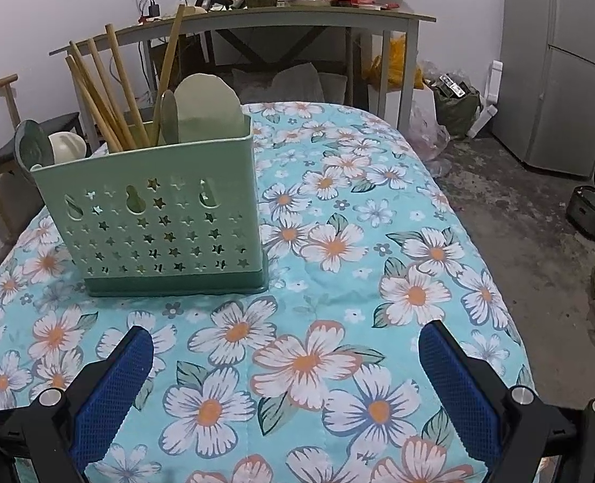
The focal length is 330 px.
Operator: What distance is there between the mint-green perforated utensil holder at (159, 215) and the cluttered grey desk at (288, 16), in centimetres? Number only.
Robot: 76.4
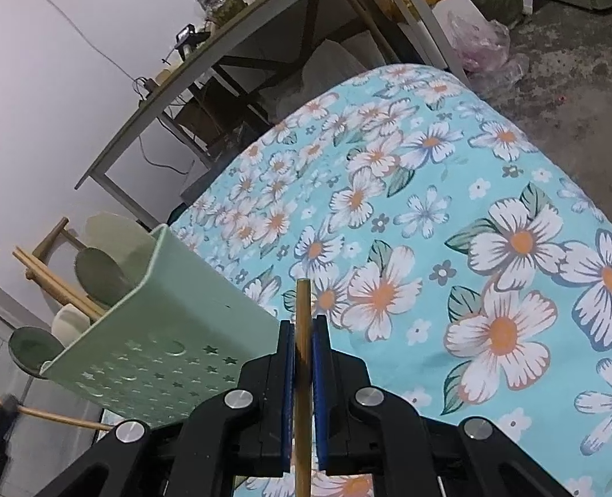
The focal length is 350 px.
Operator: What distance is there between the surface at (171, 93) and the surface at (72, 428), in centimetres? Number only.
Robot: 158.4
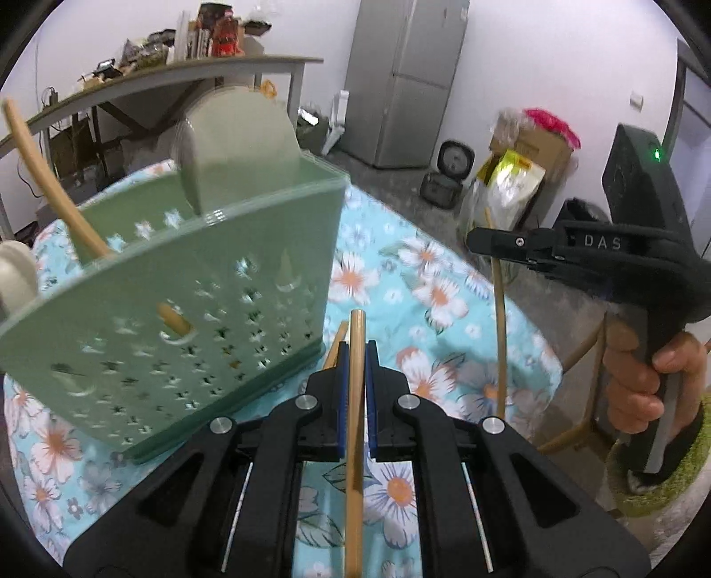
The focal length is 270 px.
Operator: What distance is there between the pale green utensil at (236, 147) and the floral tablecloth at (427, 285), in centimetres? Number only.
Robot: 23.2
